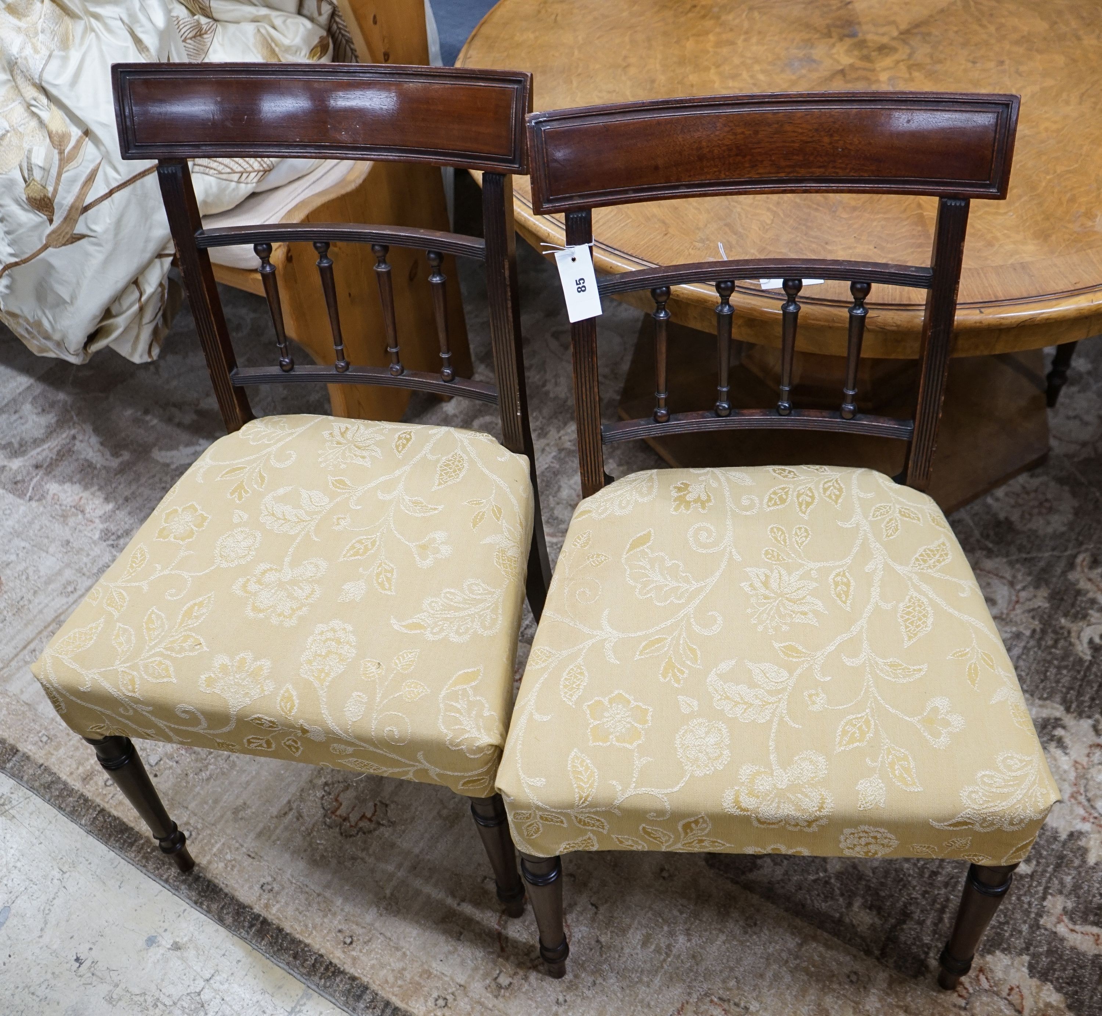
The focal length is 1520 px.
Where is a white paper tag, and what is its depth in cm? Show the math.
Pixel: (579, 282)
Edge pixels: (571, 247), (585, 318)
Apparent size = sqrt((585 - 571)^2 + (318 - 247)^2) = 72 px
Real size ≈ 6.8 cm
Depth = focal length * real size / apparent size = 1520 * 6.8 / 72 = 143.6 cm
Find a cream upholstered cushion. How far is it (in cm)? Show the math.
Pixel: (770, 678)
Edge pixels: (532, 651), (1026, 713)
Apparent size = sqrt((1026 - 532)^2 + (713 - 651)^2) = 498 px
Real size ≈ 44.2 cm
Depth = focal length * real size / apparent size = 1520 * 44.2 / 498 = 134.9 cm
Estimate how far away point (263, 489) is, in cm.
155.0
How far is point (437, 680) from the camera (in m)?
1.382
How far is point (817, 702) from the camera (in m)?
1.332
